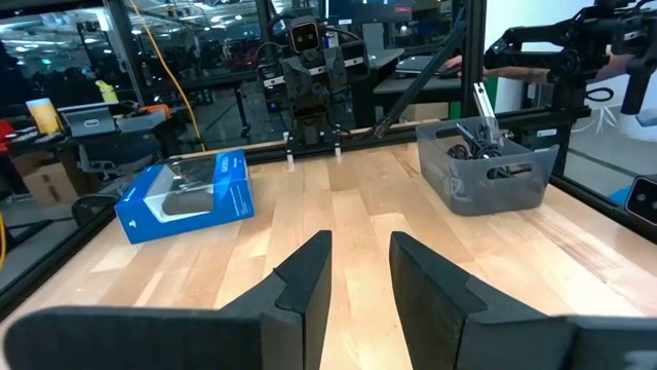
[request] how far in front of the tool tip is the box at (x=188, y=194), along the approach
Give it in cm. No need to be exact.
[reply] Estimated 36 cm.
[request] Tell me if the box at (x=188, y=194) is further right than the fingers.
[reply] Nope
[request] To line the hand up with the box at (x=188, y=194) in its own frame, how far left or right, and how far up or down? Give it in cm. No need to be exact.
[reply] The sideways and vertical offset from the gripper's axis to the box at (x=188, y=194) is 22 cm to the left and 12 cm down.
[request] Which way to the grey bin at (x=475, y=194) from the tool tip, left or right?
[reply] I'd say right.
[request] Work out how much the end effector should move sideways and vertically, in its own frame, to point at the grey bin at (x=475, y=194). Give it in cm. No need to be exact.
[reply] Go 18 cm to the right and 10 cm down.
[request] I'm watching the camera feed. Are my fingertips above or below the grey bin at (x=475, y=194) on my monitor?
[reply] The fingertips appear below the grey bin at (x=475, y=194) in the shot.
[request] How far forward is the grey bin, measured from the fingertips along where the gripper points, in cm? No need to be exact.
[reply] 31 cm more.
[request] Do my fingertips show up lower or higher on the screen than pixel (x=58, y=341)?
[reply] The fingertips are higher in the photo.
